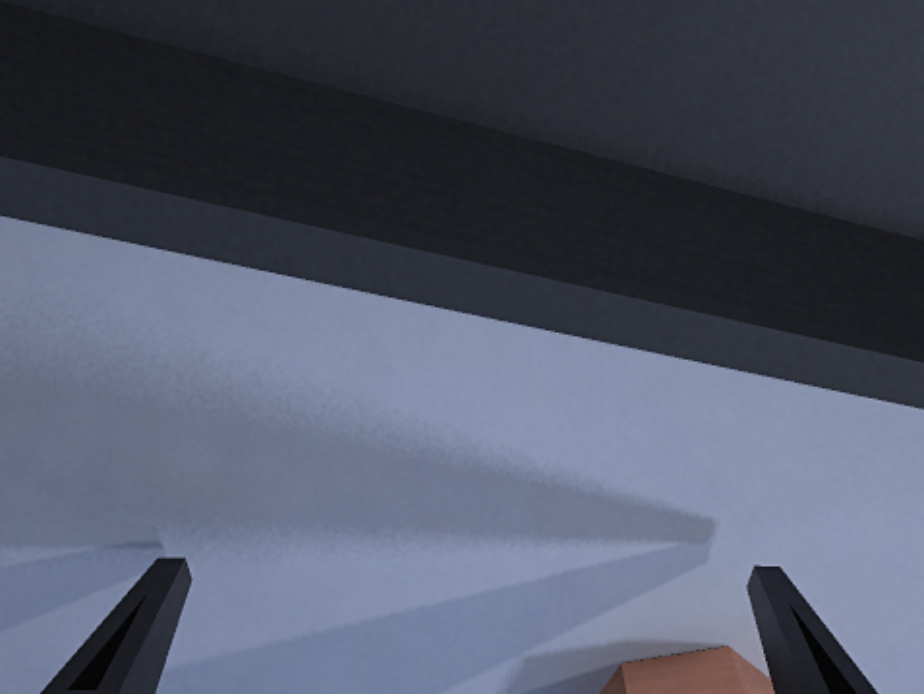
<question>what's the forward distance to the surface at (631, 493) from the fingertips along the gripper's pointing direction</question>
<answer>approximately 0.3 in</answer>
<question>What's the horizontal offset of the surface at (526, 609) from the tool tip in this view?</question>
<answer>right 0.3 in</answer>
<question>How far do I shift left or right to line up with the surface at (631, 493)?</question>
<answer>right 0.9 in</answer>
